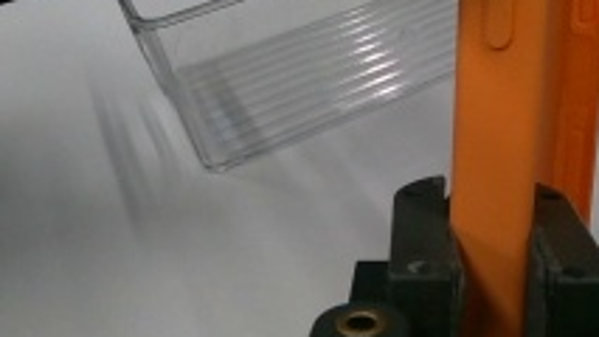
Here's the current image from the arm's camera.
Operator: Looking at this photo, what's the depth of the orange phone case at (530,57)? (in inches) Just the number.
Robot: 2.8
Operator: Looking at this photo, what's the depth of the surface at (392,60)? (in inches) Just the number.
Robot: 11.7
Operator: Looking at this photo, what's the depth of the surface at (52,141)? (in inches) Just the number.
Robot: 12.8
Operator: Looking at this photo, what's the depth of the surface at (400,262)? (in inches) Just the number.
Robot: 3.0
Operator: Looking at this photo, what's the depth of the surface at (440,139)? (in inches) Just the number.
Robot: 10.2
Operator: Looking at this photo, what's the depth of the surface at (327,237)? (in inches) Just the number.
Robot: 9.2
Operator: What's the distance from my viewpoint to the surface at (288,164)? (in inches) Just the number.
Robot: 10.6
